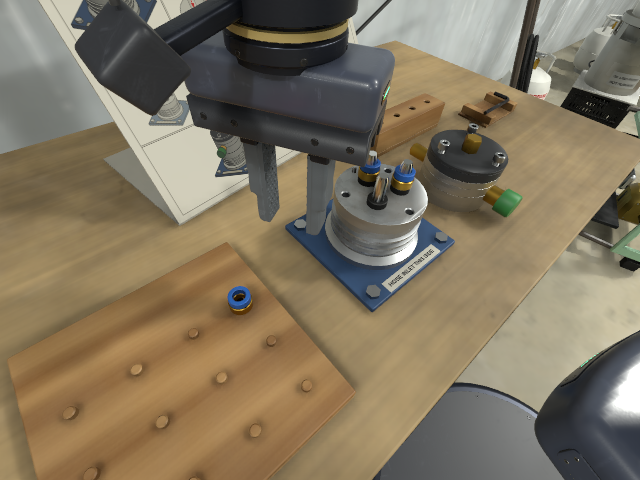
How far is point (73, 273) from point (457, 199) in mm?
462

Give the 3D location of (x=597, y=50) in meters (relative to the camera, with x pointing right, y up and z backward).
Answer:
(2.458, 1.679, -2.841)

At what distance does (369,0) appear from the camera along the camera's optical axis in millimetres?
1391

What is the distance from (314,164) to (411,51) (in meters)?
0.793

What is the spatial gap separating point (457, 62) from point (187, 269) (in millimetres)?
2483

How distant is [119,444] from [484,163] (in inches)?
18.21

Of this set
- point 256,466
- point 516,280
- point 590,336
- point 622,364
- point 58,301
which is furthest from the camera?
point 590,336

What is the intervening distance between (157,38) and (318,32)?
70 mm

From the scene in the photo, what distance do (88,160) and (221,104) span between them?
0.404 m

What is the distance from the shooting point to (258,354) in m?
0.283

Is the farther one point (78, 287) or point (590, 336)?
point (590, 336)

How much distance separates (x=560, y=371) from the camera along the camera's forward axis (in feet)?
3.860

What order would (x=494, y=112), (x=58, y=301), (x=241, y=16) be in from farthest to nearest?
1. (x=494, y=112)
2. (x=58, y=301)
3. (x=241, y=16)

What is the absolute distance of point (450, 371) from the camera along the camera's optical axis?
298 mm

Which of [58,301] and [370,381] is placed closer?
[370,381]

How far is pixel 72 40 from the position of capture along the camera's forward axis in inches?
11.89

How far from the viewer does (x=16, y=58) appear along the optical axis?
2.627ft

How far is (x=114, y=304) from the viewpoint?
0.307m

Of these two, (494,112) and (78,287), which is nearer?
(78,287)

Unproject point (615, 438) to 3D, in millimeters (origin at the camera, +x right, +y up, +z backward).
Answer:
(224, -150, -243)

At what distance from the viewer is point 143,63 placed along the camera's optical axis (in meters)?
0.105

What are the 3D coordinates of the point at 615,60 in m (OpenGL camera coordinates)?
(1.810, 1.099, -1.964)

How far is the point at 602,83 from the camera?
2056mm
